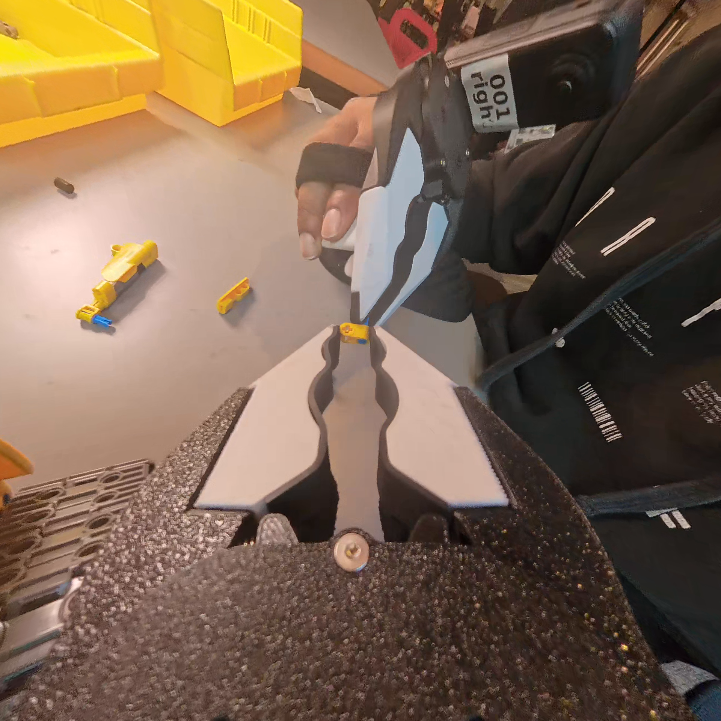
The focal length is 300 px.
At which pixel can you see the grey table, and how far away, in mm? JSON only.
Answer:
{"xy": [195, 390], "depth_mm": 183}

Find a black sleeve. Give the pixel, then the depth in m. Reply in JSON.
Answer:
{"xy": [585, 273], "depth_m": 0.247}

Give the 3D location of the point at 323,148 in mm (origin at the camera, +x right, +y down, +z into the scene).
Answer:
(-20, -116, 165)

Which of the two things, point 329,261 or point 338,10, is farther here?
point 338,10

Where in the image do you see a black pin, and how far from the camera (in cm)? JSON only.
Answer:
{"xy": [64, 185], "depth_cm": 22.0}

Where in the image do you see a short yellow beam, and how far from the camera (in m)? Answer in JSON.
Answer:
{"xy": [234, 300], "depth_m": 0.226}

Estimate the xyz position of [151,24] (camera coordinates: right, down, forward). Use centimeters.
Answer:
(-18.9, -30.3, 27.3)

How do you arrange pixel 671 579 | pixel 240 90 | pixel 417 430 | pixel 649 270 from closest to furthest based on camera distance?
pixel 417 430, pixel 671 579, pixel 649 270, pixel 240 90

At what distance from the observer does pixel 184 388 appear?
0.182m

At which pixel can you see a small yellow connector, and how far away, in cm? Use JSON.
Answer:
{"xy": [353, 334], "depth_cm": 14.8}

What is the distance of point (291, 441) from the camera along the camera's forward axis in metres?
0.077

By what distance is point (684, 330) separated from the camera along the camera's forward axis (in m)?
0.187

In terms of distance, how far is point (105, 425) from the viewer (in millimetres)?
156

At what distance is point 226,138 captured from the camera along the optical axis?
0.352 meters

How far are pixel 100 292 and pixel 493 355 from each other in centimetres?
31.2

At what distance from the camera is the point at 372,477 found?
197 mm

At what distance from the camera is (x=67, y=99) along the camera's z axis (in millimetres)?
229

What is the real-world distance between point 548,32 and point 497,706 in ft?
0.761

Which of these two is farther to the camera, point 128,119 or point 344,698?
point 128,119

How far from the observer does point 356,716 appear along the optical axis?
37 mm

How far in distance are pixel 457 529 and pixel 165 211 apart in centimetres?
30.9

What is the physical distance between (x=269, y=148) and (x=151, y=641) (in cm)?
45.9
